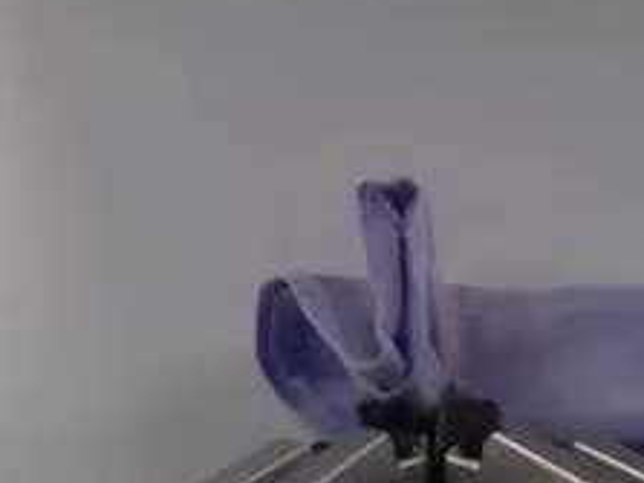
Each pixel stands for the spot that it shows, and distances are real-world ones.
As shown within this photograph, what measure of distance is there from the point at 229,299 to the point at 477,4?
0.909 feet

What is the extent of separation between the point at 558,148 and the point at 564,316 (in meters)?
0.121

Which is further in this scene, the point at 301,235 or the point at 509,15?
the point at 509,15

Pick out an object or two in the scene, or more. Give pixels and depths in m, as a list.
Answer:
- table (21, 218): 0.339 m

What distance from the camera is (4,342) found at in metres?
0.285

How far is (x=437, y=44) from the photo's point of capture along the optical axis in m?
0.463

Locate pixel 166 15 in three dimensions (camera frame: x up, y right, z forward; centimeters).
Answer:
(11.8, -8.1, 49.3)

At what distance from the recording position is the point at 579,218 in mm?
336

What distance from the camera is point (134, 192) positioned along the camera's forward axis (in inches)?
13.91

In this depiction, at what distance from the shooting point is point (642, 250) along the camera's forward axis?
32.0cm

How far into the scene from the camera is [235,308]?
11.73 inches

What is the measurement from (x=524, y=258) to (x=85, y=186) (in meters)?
0.163

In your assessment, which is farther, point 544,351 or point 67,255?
point 67,255

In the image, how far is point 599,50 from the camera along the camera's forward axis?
455 mm

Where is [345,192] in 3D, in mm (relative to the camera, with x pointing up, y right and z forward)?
(18, 9, 352)

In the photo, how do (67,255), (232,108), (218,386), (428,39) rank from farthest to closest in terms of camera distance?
1. (428,39)
2. (232,108)
3. (67,255)
4. (218,386)

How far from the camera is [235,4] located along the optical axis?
508mm
